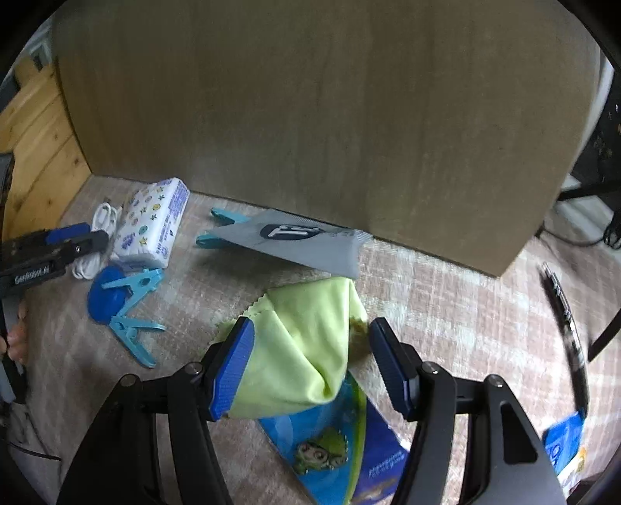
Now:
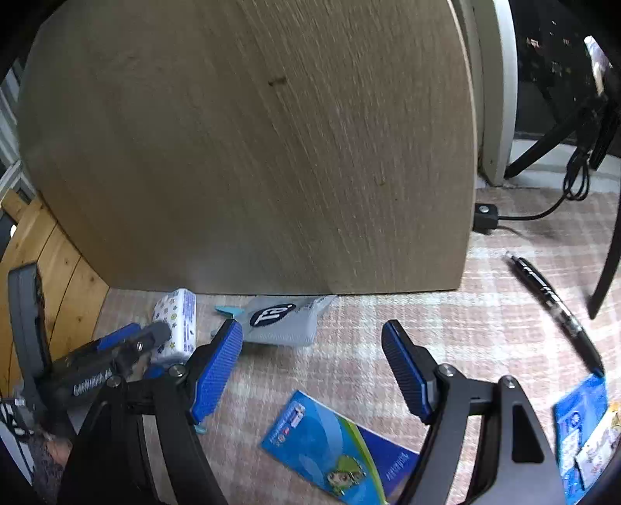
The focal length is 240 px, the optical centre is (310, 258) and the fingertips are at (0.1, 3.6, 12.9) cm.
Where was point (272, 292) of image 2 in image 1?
[292, 210]
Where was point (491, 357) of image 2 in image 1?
[512, 360]
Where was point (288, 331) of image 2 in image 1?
[319, 254]
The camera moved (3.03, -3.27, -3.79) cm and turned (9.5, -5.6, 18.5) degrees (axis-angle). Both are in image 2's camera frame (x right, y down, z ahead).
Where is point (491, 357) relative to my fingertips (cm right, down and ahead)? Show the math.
Same point in image 1: (512, 360)
Lens distortion: too large to triangulate
Depth by eye ≈ 11.5 cm
Right of the camera ≈ 12.0 cm
Down from the camera ≈ 6.6 cm
From the fingertips = (right, down, depth) − fingertips = (12.0, 6.6, 11.5) − (0.1, 3.6, 12.9) = (11.9, 3.0, -1.4) cm
Would closing now pinch that exact spot? no
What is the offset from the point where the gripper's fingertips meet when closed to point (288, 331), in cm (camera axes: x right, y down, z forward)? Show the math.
Same point in image 1: (319, 254)
Lens distortion: small
Corrected for the turn = (319, 254) rotated by (-9.5, 5.6, -18.5) degrees = (347, 287)
Disparity in x = 347 − 288 = 59 px
Pixels from centre = 347 − 310 = 37 px
Depth = (focal length × move right − pixels from centre × move ahead) ÷ disparity = (240 × 3.03 − 37 × (-3.79)) ÷ 59 = (727.2 − (-140.23)) ÷ 59 = 867.43 ÷ 59 = 14.7 cm
Right of the camera = (x − centre x) × depth ÷ focal length = (288 − 310) × 14.7 ÷ 240 = -1.3 cm
Down from the camera = (y − centre y) × depth ÷ focal length = (331 − 258) × 14.7 ÷ 240 = 4.5 cm
From the fingertips = (right, down, depth) − fingertips = (-1.3, 4.5, 14.7) − (0.1, 3.6, 12.9) = (-1.4, 0.9, 1.8) cm
Would closing now pinch that exact spot? maybe
